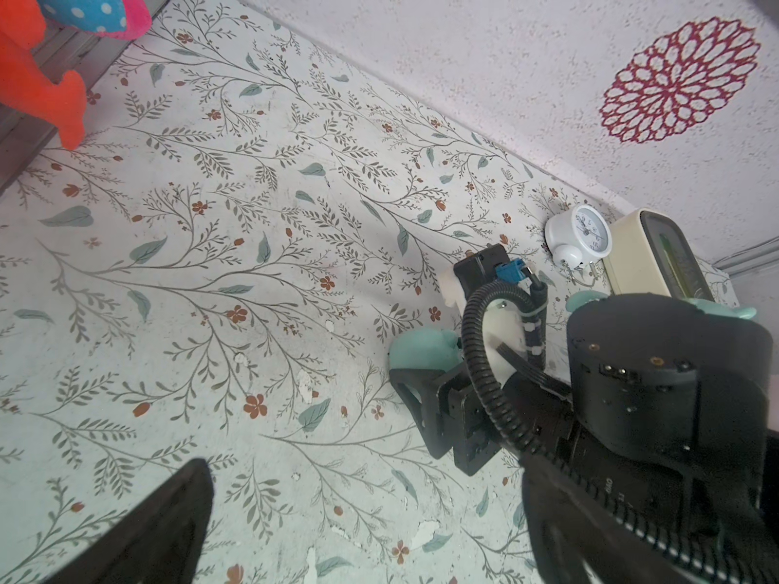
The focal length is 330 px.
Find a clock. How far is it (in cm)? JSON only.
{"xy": [578, 234], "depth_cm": 45.7}
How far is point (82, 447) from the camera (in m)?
0.222
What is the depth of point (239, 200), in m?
0.330
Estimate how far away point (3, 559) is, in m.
0.192
